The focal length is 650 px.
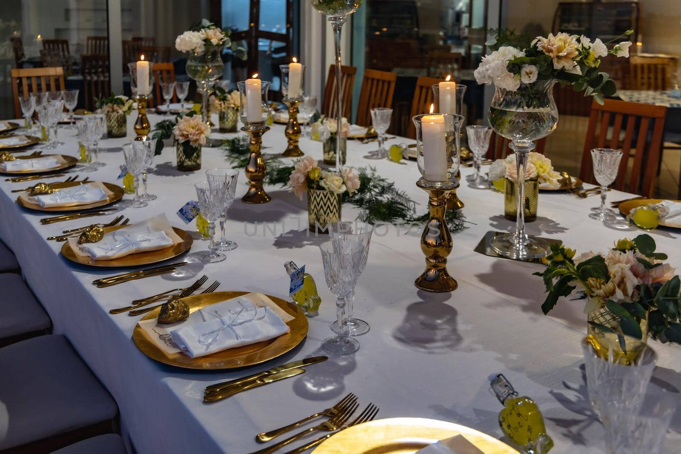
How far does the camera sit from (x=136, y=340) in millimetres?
1108

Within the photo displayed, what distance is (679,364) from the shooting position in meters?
1.07

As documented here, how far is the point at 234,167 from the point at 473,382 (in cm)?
162

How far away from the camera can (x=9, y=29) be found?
4629mm

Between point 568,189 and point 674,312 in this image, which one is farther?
point 568,189

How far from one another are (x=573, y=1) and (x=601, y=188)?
2.68 m

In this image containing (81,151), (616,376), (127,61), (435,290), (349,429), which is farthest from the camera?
(127,61)

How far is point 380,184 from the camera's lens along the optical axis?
2115 millimetres

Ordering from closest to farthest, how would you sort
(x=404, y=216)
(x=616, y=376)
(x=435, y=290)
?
(x=616, y=376), (x=435, y=290), (x=404, y=216)

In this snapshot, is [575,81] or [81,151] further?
[81,151]

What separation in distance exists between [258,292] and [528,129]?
730 mm

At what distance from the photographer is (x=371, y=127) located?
304 cm

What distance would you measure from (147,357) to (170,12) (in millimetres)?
4686

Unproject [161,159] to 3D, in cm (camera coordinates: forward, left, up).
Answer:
(262, 73, 27)

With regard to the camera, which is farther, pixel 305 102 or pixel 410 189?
pixel 305 102

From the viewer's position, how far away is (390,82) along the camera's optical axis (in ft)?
12.0

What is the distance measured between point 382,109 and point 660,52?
2.24 metres

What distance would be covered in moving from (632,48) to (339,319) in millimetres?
3580

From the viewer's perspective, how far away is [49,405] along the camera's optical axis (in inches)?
55.3

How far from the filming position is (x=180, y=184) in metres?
2.22

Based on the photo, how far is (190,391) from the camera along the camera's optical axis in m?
0.98

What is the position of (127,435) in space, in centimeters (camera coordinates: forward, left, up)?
(130, 43, -42)

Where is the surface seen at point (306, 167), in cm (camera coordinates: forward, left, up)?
(168, 9, 15)
